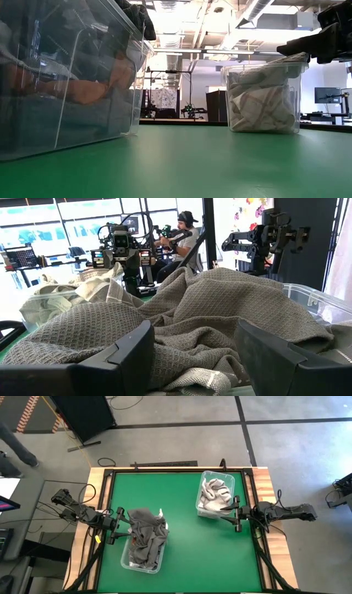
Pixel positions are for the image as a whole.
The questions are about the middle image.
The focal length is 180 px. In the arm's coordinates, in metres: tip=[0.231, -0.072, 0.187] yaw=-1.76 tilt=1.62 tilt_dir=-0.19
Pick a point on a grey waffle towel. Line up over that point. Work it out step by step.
Grey waffle towel: at (220, 308)
Where the gripper would land: (198, 374)
Error right in the picture: about 0.041 m
Error up in the picture: about 0.117 m
Picture right, in the arm's axes = (cos(yaw), sin(yaw)) = (cos(-1.76), sin(-1.76)) = (-0.188, -0.982)
Picture up, in the arm's axes = (-sin(yaw), cos(yaw)) = (0.982, -0.188)
Move = error right * picture right + error up * picture up = 0.041 * (-0.188, -0.982) + 0.117 * (0.982, -0.188) = (0.107, -0.062) m
Goal = tip + move = (0.231, -0.072) + (0.107, -0.062) = (0.338, -0.134) m
Distance to move = sqrt(0.107^2 + (-0.062)^2) = 0.124 m
Lined up before moving (within 0.02 m)? 0.124 >= 0.02, so no
